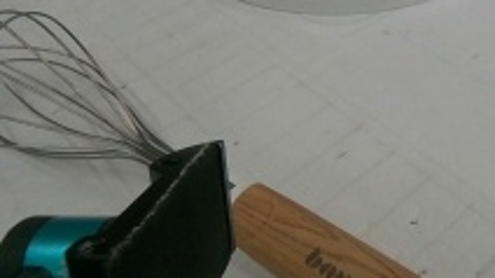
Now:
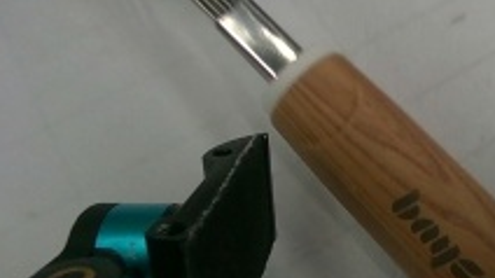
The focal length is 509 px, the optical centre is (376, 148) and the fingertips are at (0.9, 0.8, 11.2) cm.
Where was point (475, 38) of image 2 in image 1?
[354, 164]
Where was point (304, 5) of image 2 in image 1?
[238, 168]
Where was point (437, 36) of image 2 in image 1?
[330, 168]
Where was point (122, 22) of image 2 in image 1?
[114, 201]
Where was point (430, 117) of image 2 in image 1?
[333, 216]
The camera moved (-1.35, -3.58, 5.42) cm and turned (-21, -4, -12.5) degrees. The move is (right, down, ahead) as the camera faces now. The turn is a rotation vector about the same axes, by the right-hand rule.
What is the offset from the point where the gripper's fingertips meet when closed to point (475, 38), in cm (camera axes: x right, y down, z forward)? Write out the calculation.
Match in image 1: (354, 164)
Lens distortion: small
Corrected for the turn = (354, 164) rotated by (21, 4, 12.5) degrees = (408, -29)
Parallax in x = 408 - 475 = -67 px
Pixels from centre = 408 - 376 = 32 px
Depth = (focal length × move right - pixels from centre × move ahead) / parallax = (509 × (-1.35) - 32 × 5.42) / (-67) = (-687.15 - 173.44) / (-67) = -860.59 / (-67) = 12.8 cm
Right of the camera = (x - centre x) × depth / focal length = (475 - 376) × 12.8 / 509 = 2.5 cm
Down from the camera = (y - centre y) × depth / focal length = (38 - 148) × 12.8 / 509 = -2.8 cm
Offset = (right, down, depth) - fingertips = (2.5, -2.8, 12.8) - (0.9, 0.8, 11.2) = (1.6, -3.6, 1.6) cm
Would the fingertips close on that exact spot? no
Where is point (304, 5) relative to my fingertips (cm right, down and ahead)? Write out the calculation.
Match in image 1: (238, 168)
Lens distortion: small
Corrected for the turn = (238, 168) rotated by (21, 4, 12.5) degrees = (288, -51)
Parallax in y = -51 - 5 = -56 px
Pixels from centre = -51 - 148 = -199 px
Depth = (focal length × move down - pixels from centre × move ahead) / parallax = (509 × (-3.58) - (-199) × 5.42) / (-56) = (-1822.22 - (-1078.58)) / (-56) = -743.64 / (-56) = 13.3 cm
Right of the camera = (x - centre x) × depth / focal length = (304 - 376) × 13.3 / 509 = -1.9 cm
Down from the camera = (y - centre y) × depth / focal length = (5 - 148) × 13.3 / 509 = -3.7 cm
Offset = (right, down, depth) - fingertips = (-1.9, -3.7, 13.3) - (0.9, 0.8, 11.2) = (-2.8, -4.5, 2.1) cm
Would the fingertips close on that exact spot? no
